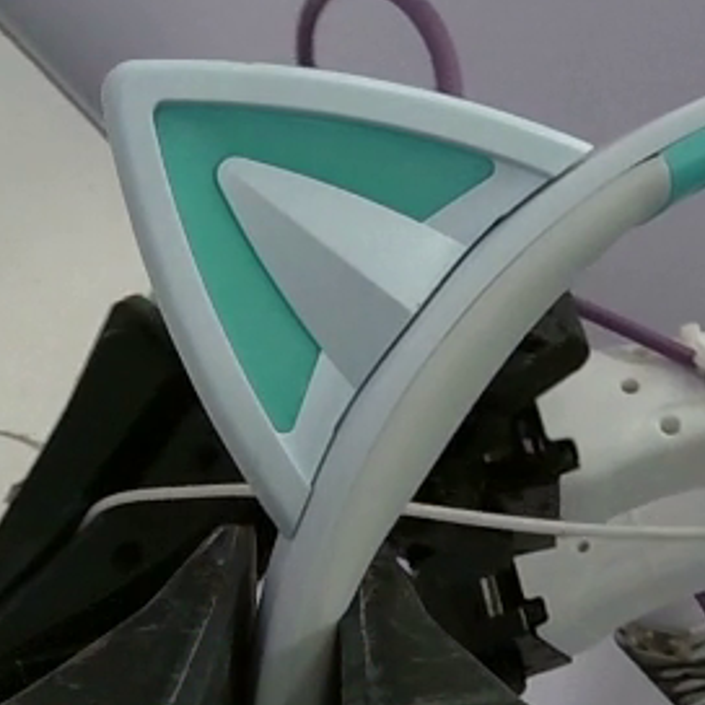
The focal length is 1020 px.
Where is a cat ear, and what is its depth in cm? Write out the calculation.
Pixel: (307, 239)
Edge pixels: (107, 82), (410, 318)
Apparent size = sqrt((410 - 107)^2 + (318 - 82)^2) = 384 px
Real size: about 4.0 cm
Distance from the camera = focal length * real size / apparent size = 1020 * 4.0 / 384 = 10.6 cm
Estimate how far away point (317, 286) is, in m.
0.109
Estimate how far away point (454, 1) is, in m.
0.681
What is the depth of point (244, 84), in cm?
10.7
